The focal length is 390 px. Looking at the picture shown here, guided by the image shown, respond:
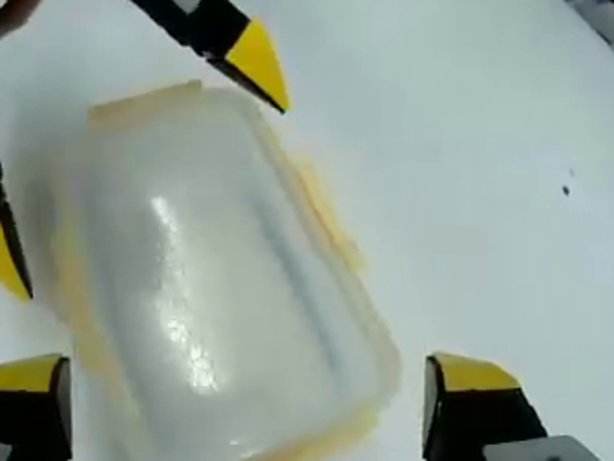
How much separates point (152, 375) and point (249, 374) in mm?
51

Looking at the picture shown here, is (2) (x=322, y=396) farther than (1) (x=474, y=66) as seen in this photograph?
No

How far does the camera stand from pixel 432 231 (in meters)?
0.27

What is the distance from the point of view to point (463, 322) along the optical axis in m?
0.24

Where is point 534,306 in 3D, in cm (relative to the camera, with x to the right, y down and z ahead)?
(17.6, 6.3, 25.8)

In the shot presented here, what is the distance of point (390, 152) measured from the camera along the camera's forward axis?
0.29m

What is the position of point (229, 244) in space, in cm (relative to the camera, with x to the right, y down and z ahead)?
(-4.6, 0.8, 22.6)

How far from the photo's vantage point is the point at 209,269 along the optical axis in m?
0.22

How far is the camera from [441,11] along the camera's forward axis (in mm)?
431

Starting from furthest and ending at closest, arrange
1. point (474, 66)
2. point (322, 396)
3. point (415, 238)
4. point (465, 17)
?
point (465, 17) > point (474, 66) > point (415, 238) > point (322, 396)

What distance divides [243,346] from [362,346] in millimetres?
68

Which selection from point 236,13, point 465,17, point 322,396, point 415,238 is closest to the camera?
point 236,13

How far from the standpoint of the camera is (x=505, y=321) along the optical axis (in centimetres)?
24.7

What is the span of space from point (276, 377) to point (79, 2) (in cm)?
40.0

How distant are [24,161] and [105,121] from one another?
0.222 feet

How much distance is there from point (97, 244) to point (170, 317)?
6.3cm

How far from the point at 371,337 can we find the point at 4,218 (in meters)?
0.20

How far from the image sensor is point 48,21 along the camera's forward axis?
0.28 metres

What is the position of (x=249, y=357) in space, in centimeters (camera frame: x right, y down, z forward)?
(-2.9, 6.9, 20.0)

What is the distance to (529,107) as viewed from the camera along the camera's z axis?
1.231 ft

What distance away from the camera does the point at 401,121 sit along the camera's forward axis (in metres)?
0.31

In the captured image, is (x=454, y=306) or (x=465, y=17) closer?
(x=454, y=306)

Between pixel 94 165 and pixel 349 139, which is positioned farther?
pixel 349 139
